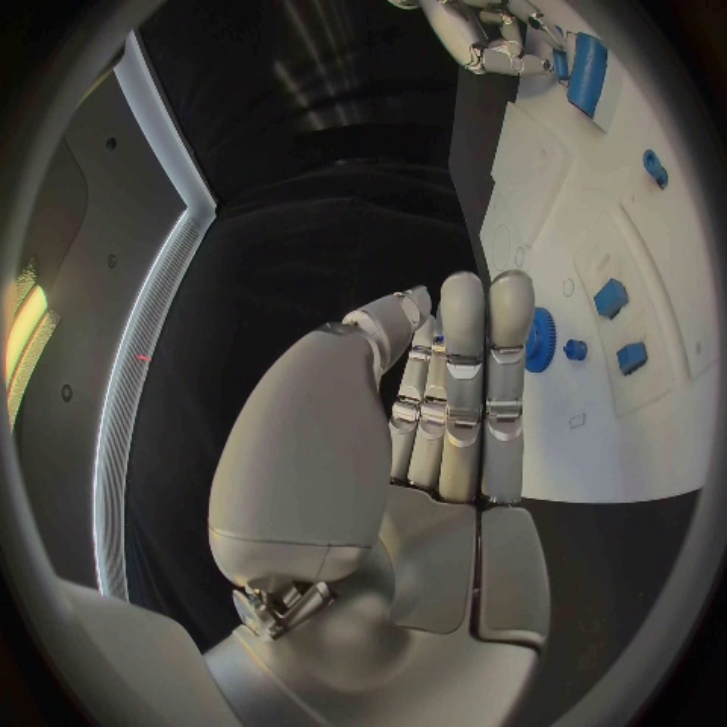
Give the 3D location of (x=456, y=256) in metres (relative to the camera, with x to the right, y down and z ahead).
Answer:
(0.329, -0.313, 0.666)

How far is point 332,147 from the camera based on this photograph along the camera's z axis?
0.960 meters

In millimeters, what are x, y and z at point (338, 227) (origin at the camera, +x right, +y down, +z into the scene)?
(-120, -471, 808)

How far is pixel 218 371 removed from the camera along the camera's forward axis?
27.83 inches

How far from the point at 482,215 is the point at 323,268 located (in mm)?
579

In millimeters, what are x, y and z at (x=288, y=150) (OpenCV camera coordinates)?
(-494, -1087, 980)

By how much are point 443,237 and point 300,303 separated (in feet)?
1.900

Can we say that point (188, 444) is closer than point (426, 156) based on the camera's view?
Yes

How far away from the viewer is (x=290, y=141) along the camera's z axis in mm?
936

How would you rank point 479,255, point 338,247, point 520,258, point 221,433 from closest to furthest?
point 520,258, point 479,255, point 221,433, point 338,247

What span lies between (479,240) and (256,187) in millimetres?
1565

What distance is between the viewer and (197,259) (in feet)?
3.454

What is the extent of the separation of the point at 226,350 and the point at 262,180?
42.75 inches

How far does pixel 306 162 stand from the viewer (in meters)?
1.037

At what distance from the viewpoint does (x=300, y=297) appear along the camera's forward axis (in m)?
0.723

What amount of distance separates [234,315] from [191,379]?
12.40 inches

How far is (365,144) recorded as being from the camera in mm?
928

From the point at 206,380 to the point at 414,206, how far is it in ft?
3.524

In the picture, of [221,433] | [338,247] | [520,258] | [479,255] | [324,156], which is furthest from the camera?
[324,156]

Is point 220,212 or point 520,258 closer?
point 520,258

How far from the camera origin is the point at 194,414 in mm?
674

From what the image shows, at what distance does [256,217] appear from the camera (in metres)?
1.006

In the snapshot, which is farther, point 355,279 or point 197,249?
point 197,249
